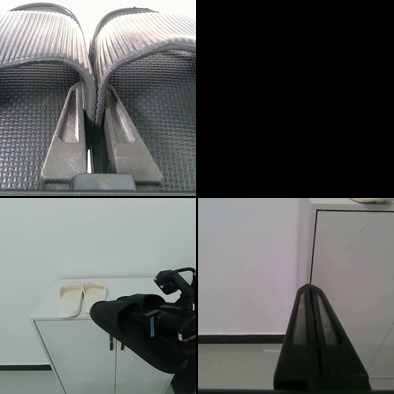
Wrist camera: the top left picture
Of the black slippers at (9,113) and the surface at (186,92), the lower depth value goes to the black slippers at (9,113).
A straight line from the surface at (55,103) to the black slippers at (9,113) would be 2.8 cm long.
Measured in 3D, the distance from the surface at (176,114) to the surface at (186,92) is 1.9 cm.
The estimated depth of the surface at (169,103) from the camera is 12.0 cm.
The surface at (46,74) appears at a camera distance of 11.2 cm.
